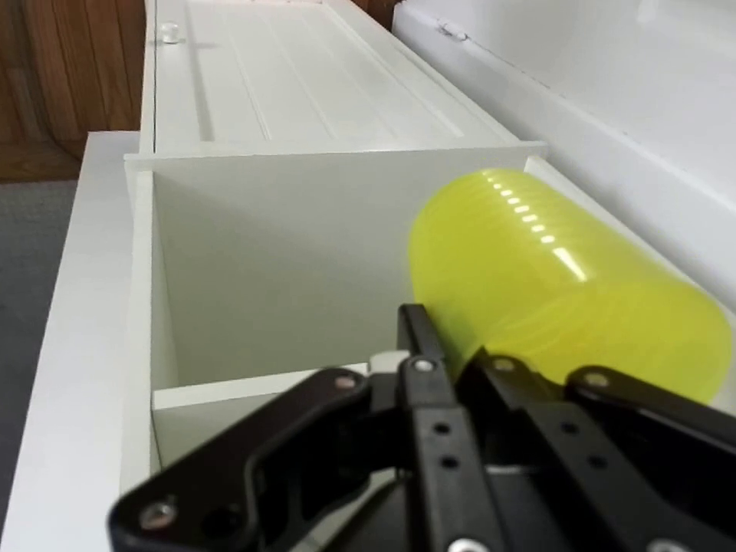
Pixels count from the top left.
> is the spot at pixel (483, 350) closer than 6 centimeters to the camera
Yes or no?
no
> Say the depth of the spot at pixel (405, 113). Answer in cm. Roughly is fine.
62 centimeters
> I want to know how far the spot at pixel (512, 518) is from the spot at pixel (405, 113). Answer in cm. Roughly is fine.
57 centimeters
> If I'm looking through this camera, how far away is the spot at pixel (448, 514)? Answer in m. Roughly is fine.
0.08 meters
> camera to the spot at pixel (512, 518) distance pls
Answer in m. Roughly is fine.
0.09 meters
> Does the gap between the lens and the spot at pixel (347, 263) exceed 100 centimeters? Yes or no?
no
